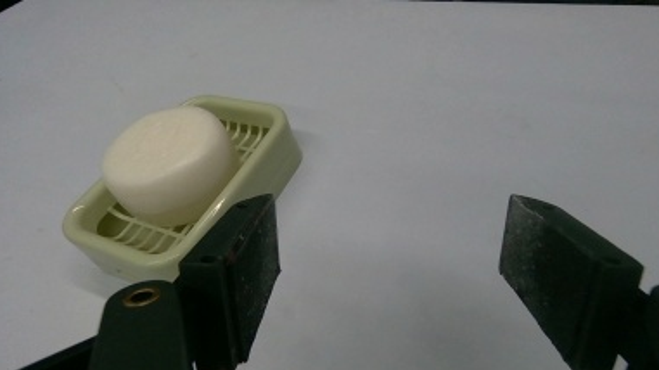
- How far from the soap dish at (116, 251) is the round white soap bar at (170, 163)? Tell me briefly.
- About 48 millimetres, straight-line.
- How wide do my fingers need to spread to hold the round white soap bar? Tell me briefly.
- The round white soap bar: about 63 millimetres.
